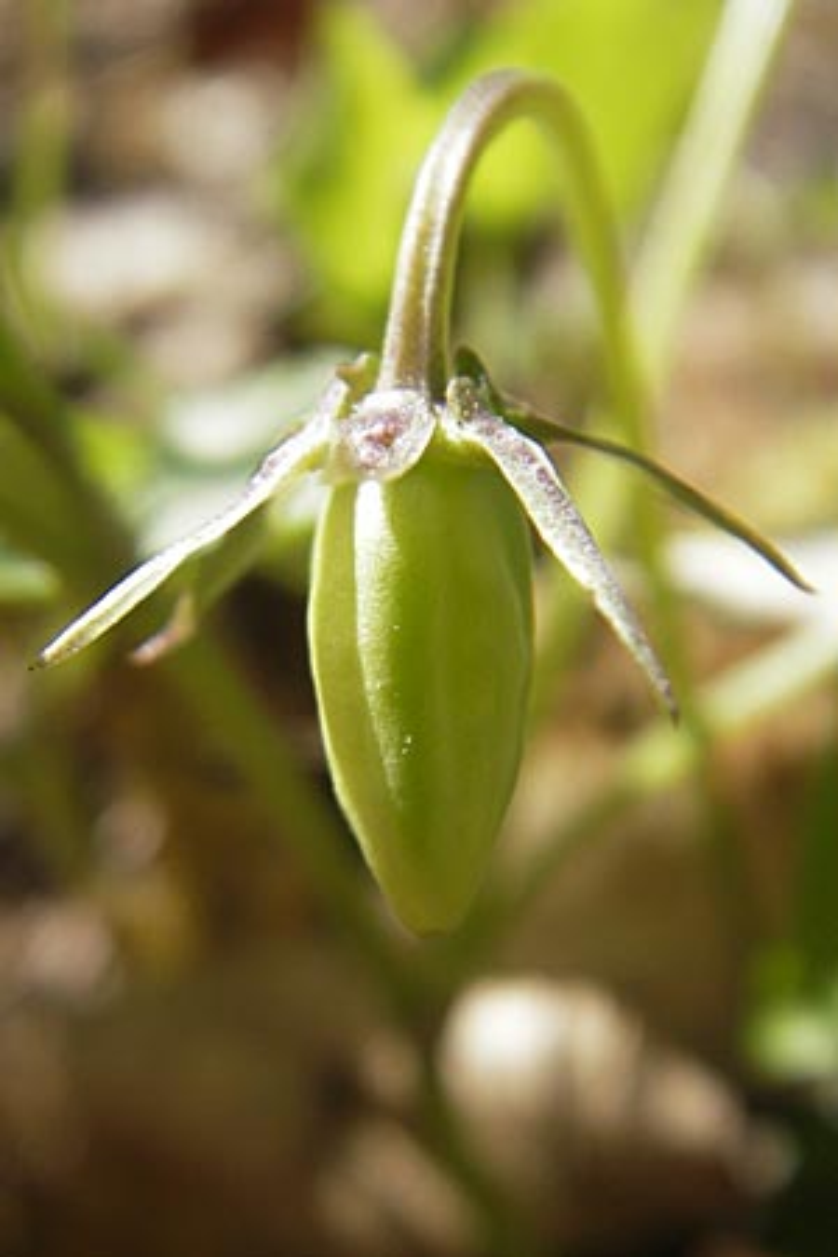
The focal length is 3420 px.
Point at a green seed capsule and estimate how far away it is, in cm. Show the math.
Location: (423, 671)
Edges: (423, 459), (423, 928)
Size in the image = 928 − 459 = 469 px
True size ≈ 1.1 cm
Distance = focal length × true size / size in the image = 3420 × 1.1 / 469 = 8.0 cm
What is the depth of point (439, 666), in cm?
7.6
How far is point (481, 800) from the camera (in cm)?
7.7
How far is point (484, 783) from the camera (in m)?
0.08
